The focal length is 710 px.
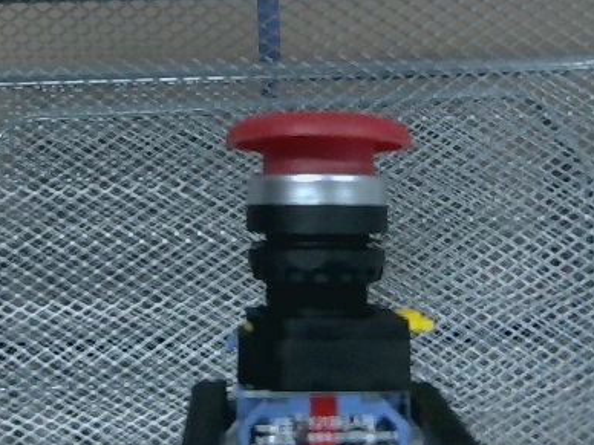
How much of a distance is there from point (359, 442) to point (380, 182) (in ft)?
0.174

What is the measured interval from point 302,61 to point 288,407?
210 millimetres

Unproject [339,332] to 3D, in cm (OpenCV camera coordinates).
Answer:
(0.8, 2.2, 14.4)

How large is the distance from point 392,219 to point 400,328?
0.552 feet

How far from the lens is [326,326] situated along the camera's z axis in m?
0.144

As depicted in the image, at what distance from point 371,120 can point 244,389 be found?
0.203 feet

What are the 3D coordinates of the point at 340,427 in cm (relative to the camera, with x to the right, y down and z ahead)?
(0.8, 4.0, 14.3)

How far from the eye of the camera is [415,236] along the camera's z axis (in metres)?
0.306

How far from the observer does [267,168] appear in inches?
6.07

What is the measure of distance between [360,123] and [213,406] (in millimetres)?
66

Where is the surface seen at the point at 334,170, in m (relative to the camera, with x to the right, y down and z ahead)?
(0.008, -0.011, 0.149)

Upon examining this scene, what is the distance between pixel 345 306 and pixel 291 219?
0.021m

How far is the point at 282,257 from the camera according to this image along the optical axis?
0.490 ft

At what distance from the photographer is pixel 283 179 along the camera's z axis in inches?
5.85

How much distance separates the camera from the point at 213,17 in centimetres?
31.9

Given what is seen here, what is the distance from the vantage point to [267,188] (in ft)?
0.494

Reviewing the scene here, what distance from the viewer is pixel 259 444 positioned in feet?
0.468

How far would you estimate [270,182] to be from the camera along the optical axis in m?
0.150
